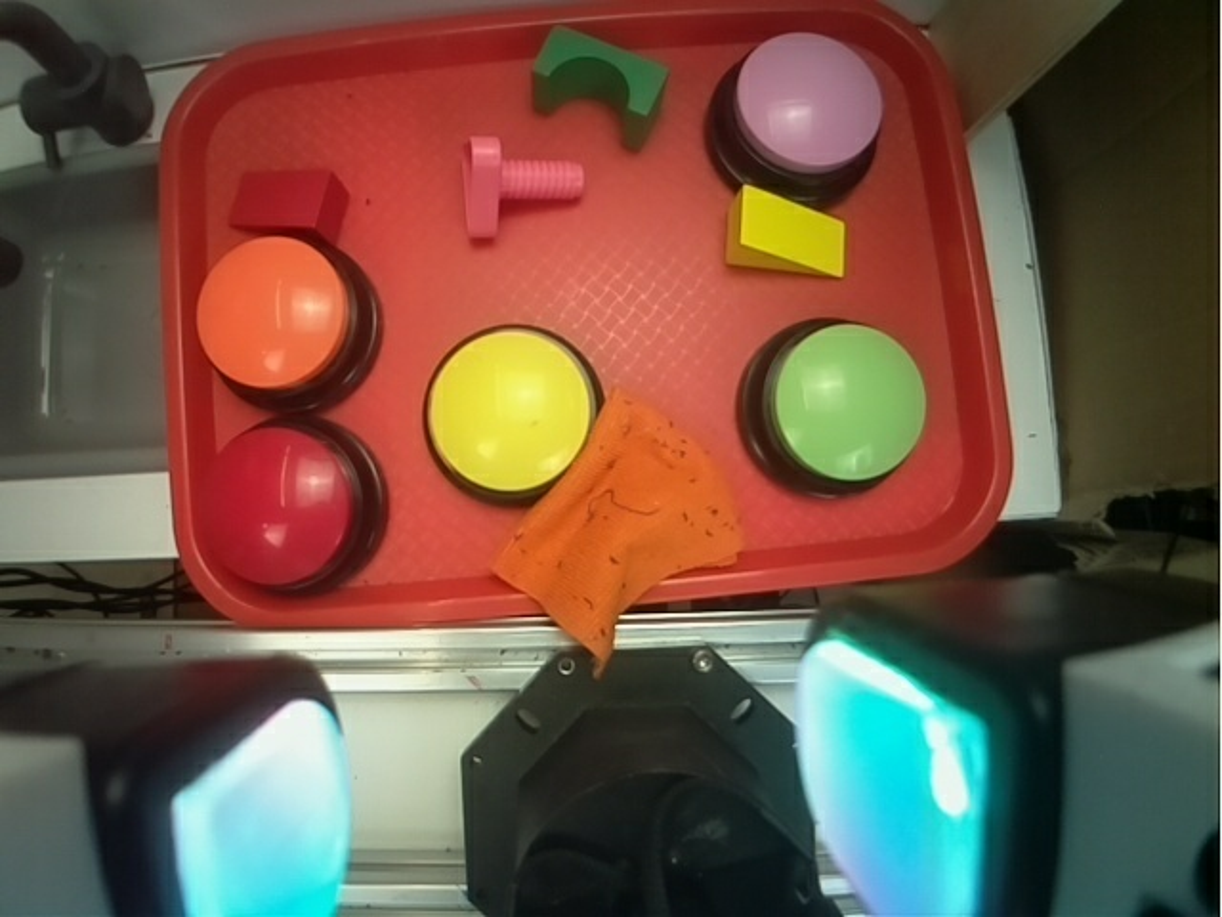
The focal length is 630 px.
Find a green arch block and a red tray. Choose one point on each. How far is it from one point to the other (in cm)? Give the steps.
Green arch block: pixel (600, 81), depth: about 30.0 cm
Red tray: pixel (421, 562), depth: about 29.5 cm
Offset in the image plane: about 24.8 cm
Depth offset = 30.0 - 29.5 = 0.5 cm
Total distance = sqrt(offset in the image plane^2 + depth offset^2) = sqrt(24.8^2 + 0.5^2) = 24.8 cm
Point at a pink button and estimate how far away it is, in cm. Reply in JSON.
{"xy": [802, 106], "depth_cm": 28.1}
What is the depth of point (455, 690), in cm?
29.1
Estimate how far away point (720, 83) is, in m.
0.302
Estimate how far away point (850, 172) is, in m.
0.294
